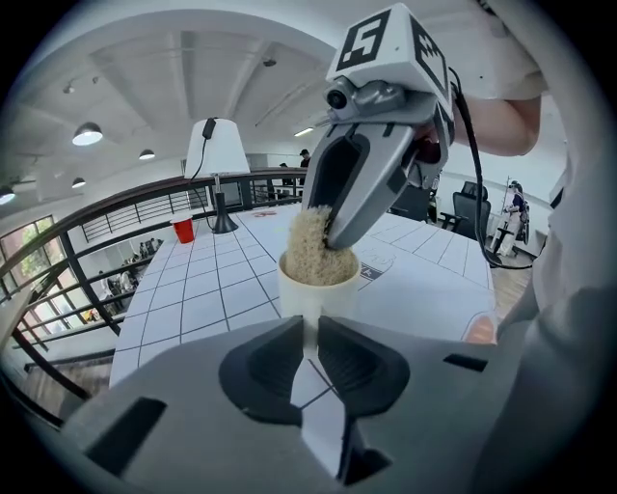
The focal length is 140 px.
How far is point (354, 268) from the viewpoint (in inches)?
4.81

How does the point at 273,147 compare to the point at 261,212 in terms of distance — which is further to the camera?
the point at 273,147

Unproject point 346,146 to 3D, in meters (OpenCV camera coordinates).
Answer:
(0.035, -0.090, 0.116)

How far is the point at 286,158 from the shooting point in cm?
524.0

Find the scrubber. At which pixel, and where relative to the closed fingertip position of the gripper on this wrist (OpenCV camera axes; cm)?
[310,246], offset (-0.6, -5.2, -0.4)

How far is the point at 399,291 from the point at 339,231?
0.20 meters

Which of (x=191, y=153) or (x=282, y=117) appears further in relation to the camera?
(x=282, y=117)

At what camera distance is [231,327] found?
0.530 feet

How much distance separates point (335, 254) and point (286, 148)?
6.29 meters

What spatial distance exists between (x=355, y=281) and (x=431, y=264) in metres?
0.29

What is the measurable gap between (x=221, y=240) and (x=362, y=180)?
1.443 ft

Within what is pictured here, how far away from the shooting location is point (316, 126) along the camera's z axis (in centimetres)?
462.2

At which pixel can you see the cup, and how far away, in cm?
(318,289), 11.6 cm

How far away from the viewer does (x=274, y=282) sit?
0.25m

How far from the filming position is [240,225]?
1.786 feet

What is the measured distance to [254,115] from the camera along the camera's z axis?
3720 millimetres

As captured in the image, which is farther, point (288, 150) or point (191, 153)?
point (288, 150)

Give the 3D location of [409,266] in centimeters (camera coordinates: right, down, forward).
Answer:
(22.0, 4.7, 28.1)

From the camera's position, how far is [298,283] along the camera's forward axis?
11.9cm
